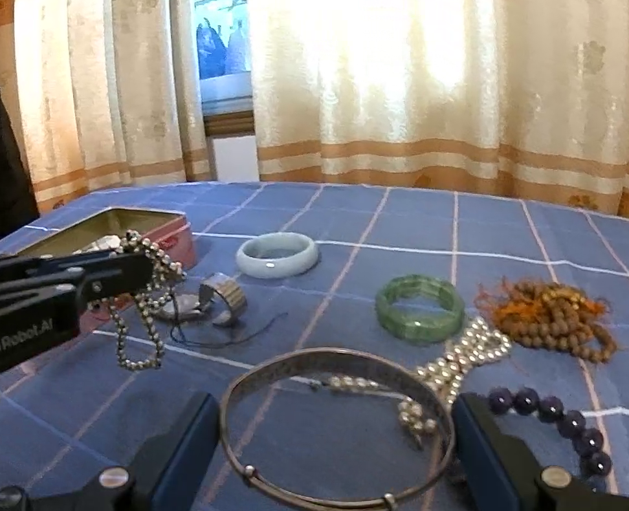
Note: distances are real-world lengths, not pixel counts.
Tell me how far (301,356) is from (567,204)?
0.827 metres

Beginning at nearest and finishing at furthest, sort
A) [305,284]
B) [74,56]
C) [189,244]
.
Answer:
[305,284]
[189,244]
[74,56]

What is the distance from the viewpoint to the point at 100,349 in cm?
24.6

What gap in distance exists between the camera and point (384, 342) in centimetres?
23.7

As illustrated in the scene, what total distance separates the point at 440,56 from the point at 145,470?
35.12 inches

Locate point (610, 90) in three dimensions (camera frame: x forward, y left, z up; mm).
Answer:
(595, -597, 362)

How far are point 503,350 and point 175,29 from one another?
1.013 metres

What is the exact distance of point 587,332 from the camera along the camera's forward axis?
0.204m

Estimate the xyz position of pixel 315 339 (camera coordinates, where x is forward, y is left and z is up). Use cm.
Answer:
(24.5, 0.0, -5.2)

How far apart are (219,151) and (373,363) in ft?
3.372

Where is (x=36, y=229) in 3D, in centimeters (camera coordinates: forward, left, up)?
(55.0, 46.9, 5.7)

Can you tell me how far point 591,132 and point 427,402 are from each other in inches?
32.37

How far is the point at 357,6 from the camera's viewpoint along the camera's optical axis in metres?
0.714

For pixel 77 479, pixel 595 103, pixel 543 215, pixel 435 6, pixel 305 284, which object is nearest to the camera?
pixel 77 479

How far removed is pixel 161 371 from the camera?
0.223 meters

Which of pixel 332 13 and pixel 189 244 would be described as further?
pixel 332 13

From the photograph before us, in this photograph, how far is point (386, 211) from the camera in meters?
0.453

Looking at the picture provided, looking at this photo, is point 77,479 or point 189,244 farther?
point 189,244

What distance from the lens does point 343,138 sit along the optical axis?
82.8cm

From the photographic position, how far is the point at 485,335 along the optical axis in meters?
0.219

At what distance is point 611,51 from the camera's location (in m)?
0.561

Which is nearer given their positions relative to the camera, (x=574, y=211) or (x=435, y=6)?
(x=574, y=211)

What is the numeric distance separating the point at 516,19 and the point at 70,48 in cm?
118.2
